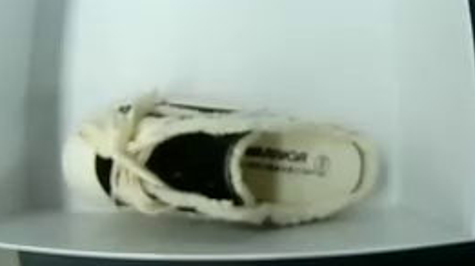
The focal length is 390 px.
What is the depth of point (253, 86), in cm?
34.3
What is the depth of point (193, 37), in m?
0.342
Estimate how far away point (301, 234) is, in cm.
25.5
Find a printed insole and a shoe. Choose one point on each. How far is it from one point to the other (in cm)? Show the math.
Printed insole: at (295, 168), depth ≈ 31.8 cm
Shoe: at (153, 157), depth ≈ 28.2 cm
Difference across the image ≈ 10.9 cm
Depth difference = 31.8 − 28.2 = 3.6 cm
Straight-line distance = √(difference across the image² + depth difference²) = √(10.9² + 3.6²) = 11.5 cm
